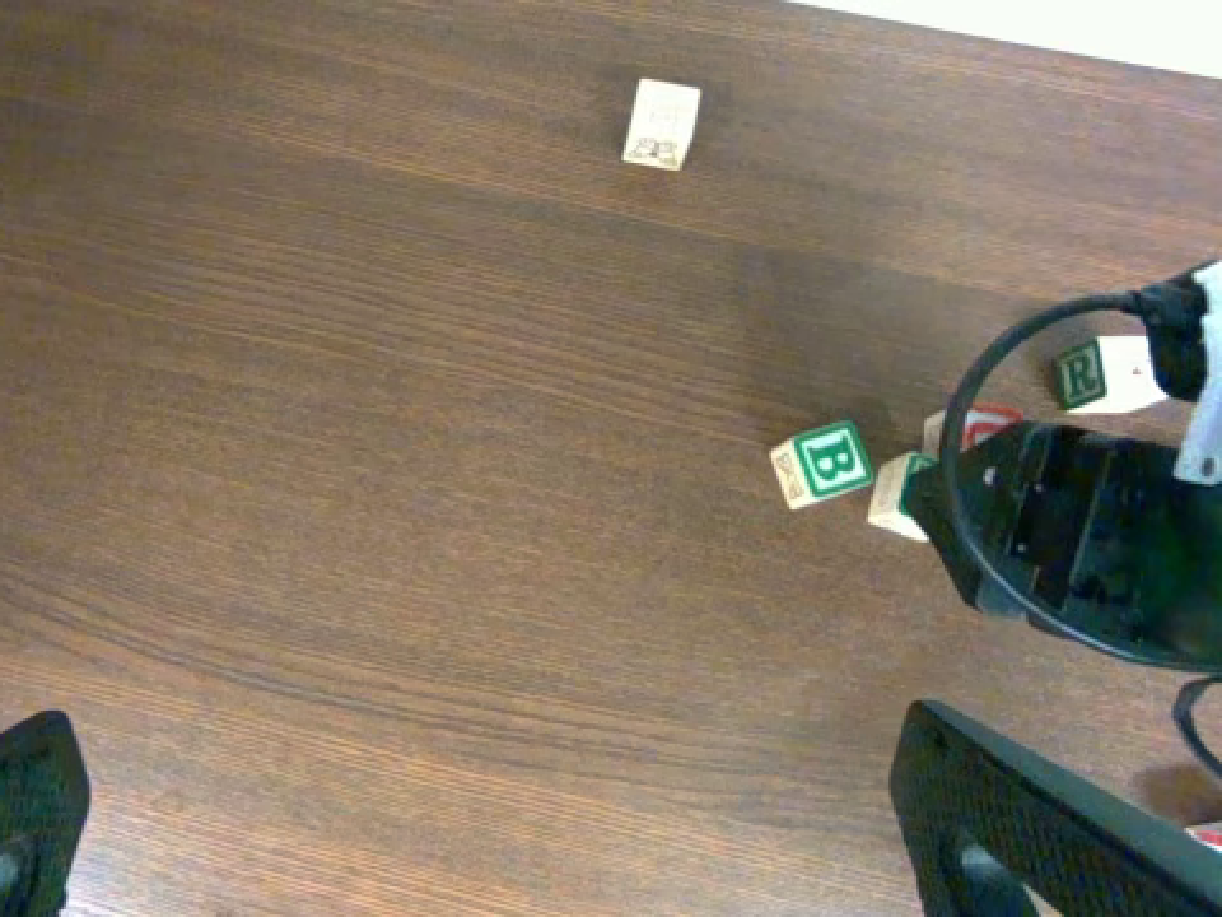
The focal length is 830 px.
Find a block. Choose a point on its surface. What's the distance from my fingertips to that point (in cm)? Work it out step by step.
Where the fingertips would meet: at (487, 753), depth ≈ 9.5 cm
Block: at (826, 469), depth ≈ 36.8 cm
Ahead = object depth - fingertip depth = 36.8 - 9.5 = 27.3 cm
Right of the fingertips ≈ 14.8 cm
Down from the fingertips ≈ -3.0 cm
Total distance = sqrt(ahead^2 + right^2 + down^2) = sqrt(27.3^2 + 14.8^2 + (-3.0)^2) = 31.2 cm
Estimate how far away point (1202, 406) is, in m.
0.246
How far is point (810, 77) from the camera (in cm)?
44.6
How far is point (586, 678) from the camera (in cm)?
37.9
